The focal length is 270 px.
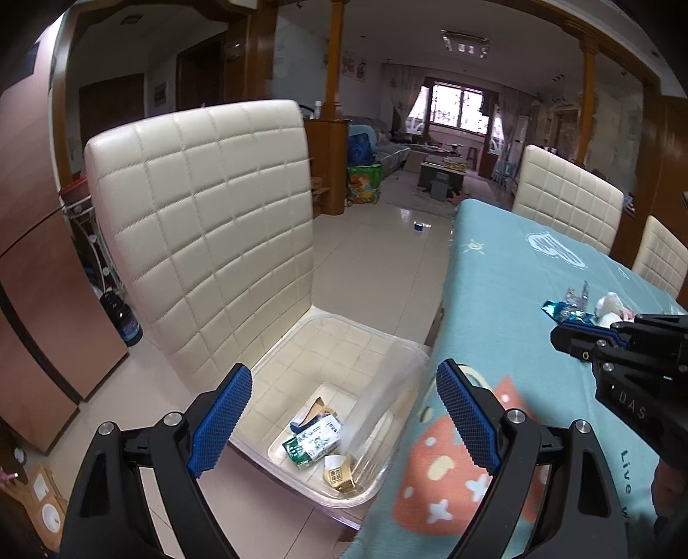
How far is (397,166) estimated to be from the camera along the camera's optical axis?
150.40 inches

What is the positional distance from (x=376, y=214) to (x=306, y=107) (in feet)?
4.070

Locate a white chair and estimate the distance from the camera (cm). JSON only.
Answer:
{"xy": [207, 224], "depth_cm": 33.0}

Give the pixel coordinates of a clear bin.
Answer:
[387, 452]

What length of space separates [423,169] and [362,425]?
10.688ft

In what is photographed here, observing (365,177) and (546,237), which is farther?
(365,177)

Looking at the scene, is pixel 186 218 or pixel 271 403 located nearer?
pixel 186 218

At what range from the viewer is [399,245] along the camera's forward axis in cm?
195.5

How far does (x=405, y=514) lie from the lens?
0.114 metres

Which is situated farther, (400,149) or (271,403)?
(400,149)

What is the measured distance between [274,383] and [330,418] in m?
0.163

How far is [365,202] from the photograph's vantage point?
256.3 cm

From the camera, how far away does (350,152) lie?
7.907ft

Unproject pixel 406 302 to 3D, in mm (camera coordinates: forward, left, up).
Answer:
(1452, -350, -57)

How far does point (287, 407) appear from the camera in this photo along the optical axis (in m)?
0.468

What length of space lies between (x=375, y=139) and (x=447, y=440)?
297.3 centimetres

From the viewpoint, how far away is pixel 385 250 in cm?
188.0

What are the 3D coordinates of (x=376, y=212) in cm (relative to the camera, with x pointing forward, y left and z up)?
(244.3, -30.7, 76.3)

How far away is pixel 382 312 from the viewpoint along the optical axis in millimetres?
1386
